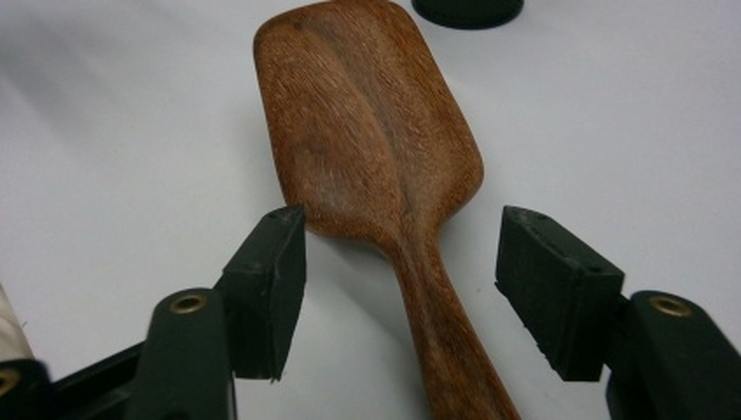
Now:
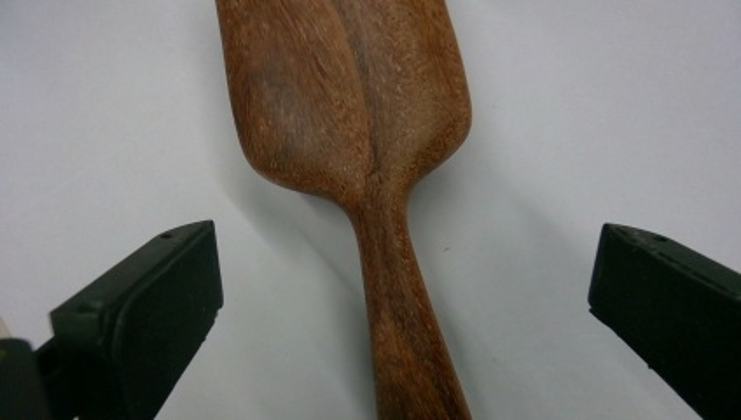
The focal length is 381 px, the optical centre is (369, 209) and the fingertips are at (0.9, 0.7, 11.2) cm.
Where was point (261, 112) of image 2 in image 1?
[304, 174]
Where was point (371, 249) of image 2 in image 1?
[412, 281]
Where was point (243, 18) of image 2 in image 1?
[286, 105]
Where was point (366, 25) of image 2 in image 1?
[386, 102]
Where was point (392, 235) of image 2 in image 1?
[430, 267]
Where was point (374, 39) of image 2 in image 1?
[395, 111]
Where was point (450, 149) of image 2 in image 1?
[469, 192]
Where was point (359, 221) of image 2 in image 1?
[398, 257]
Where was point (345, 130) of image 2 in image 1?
[378, 180]
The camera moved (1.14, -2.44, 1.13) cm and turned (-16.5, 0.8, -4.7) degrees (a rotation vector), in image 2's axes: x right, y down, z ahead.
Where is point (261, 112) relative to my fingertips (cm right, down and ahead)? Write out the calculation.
In image 1: (304, 174)
Lens distortion: small
Without the rotation = (304, 174) rotated by (16.5, -0.8, 4.7) degrees = (302, 51)
Shift in y = 51 - 112 = -61 px
Pixels from centre = 51 - 209 = -158 px
Depth = (focal length * move down - pixels from centre * move ahead) / shift = (381 * (-2.44) - (-158) * 1.13) / (-61) = (-929.64 - (-178.54)) / (-61) = -751.1 / (-61) = 12.3 cm
Right of the camera = (x - centre x) * depth / focal length = (261 - 369) * 12.3 / 381 = -3.5 cm
Down from the camera = (y - centre y) * depth / focal length = (112 - 209) * 12.3 / 381 = -3.1 cm
Offset = (right, down, depth) - fingertips = (-3.5, -3.1, 12.3) - (0.9, 0.7, 11.2) = (-4.4, -3.8, 1.1) cm
Would the fingertips close on that exact spot? no
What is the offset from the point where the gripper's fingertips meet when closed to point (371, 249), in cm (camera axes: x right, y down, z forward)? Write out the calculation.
In image 1: (412, 281)
Lens distortion: small
Without the rotation = (412, 281) rotated by (16.5, -0.8, 4.7) degrees = (405, 173)
Shift in y = 173 - 249 = -76 px
Pixels from centre = 173 - 209 = -36 px
Depth = (focal length * move down - pixels from centre * move ahead) / shift = (381 * (-2.44) - (-36) * 1.13) / (-76) = (-929.64 - (-40.68)) / (-76) = -888.96 / (-76) = 11.7 cm
Right of the camera = (x - centre x) * depth / focal length = (371 - 369) * 11.7 / 381 = 0.1 cm
Down from the camera = (y - centre y) * depth / focal length = (249 - 209) * 11.7 / 381 = 1.2 cm
Offset = (right, down, depth) - fingertips = (0.1, 1.2, 11.7) - (0.9, 0.7, 11.2) = (-0.8, 0.5, 0.5) cm
Would the fingertips close on that exact spot? yes
